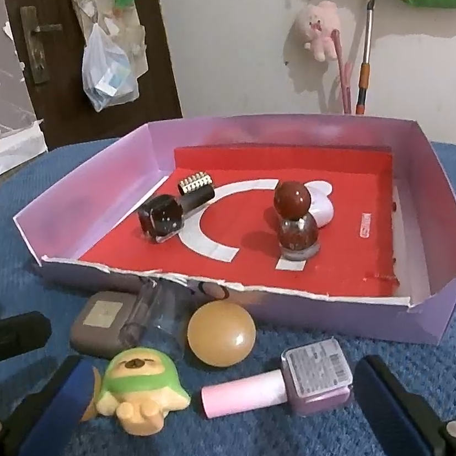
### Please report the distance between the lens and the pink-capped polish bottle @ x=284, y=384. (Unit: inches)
~6.2 in

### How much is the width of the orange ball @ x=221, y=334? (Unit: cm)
~3.8 cm

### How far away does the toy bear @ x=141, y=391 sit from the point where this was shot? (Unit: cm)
~14.9 cm

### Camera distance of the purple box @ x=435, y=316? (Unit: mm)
~152 mm

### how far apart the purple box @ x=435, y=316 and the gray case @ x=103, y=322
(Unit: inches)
~7.7 in

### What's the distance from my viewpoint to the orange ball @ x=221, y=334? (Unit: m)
~0.182 m

